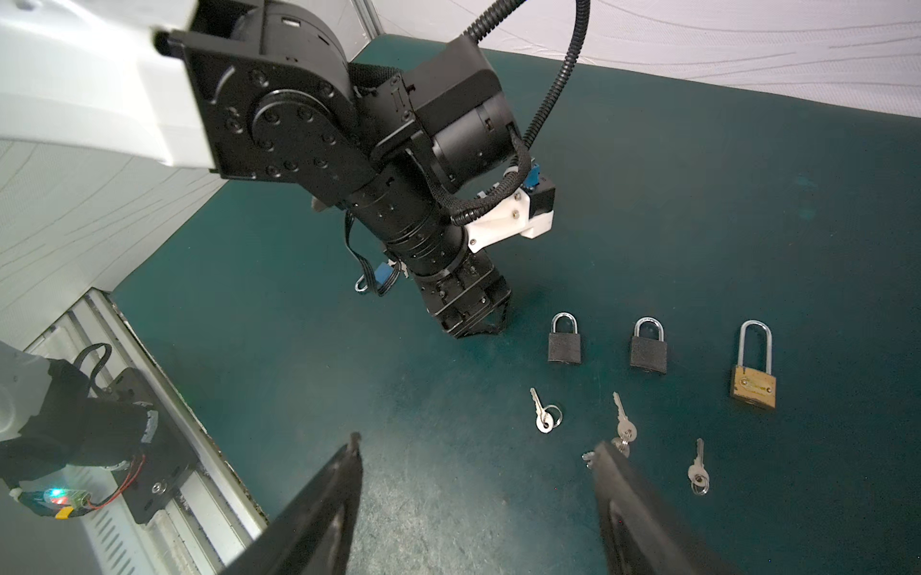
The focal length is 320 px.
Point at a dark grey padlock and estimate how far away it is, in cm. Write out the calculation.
Position in the image: (647, 350)
Endpoints: (631, 344), (666, 345)
Size in pixels = sqrt((666 - 631)**2 + (345 - 344)**2) = 35 px
Physical size ~ 3.2 cm
Depth = focal length * physical size / size in pixels = 320 * 3.2 / 35 = 29.3 cm
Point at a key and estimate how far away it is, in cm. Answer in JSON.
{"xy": [625, 428], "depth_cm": 29.0}
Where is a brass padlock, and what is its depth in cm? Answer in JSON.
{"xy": [753, 388], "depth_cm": 27.5}
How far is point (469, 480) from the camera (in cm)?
29.9
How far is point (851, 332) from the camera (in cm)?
28.9
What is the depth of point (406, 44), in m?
0.710
